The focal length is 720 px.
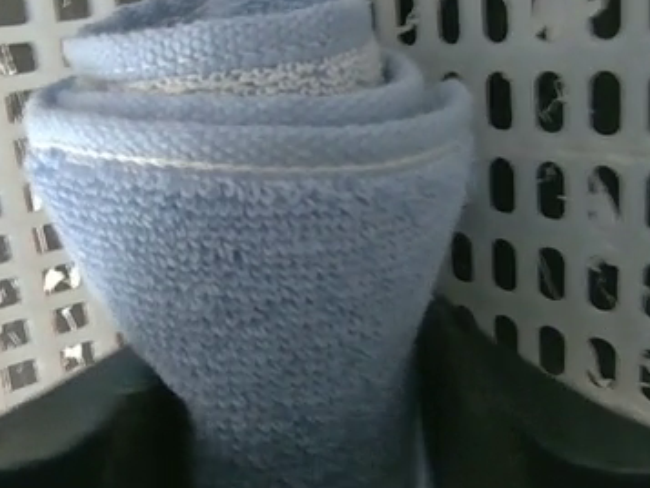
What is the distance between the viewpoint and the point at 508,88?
13.1cm

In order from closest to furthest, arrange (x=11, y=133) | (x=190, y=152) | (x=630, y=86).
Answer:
(x=190, y=152), (x=630, y=86), (x=11, y=133)

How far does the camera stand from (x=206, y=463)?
0.351 ft

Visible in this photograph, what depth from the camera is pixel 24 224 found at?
6.38 inches

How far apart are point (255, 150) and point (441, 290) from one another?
0.08 meters

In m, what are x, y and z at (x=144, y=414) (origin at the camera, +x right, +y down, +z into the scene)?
(-0.023, 0.021, 0.090)

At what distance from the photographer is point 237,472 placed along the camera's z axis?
107mm

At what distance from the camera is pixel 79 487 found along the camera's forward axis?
6.7 centimetres

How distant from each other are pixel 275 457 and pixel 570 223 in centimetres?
6.8

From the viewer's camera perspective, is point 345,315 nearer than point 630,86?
Yes

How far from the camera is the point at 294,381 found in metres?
0.10

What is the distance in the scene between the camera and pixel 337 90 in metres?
0.09

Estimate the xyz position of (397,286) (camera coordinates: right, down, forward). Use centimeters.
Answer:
(1.0, 0.6, 9.8)

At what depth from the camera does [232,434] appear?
0.10 meters

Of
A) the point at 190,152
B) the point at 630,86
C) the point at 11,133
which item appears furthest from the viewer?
the point at 11,133

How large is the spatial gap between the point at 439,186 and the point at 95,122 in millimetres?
45

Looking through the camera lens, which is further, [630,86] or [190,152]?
[630,86]

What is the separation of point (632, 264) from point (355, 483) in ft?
0.20

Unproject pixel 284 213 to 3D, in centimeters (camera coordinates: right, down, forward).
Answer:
(-0.5, -0.4, 8.6)

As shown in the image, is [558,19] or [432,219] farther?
[558,19]

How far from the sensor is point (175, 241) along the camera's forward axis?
87 millimetres
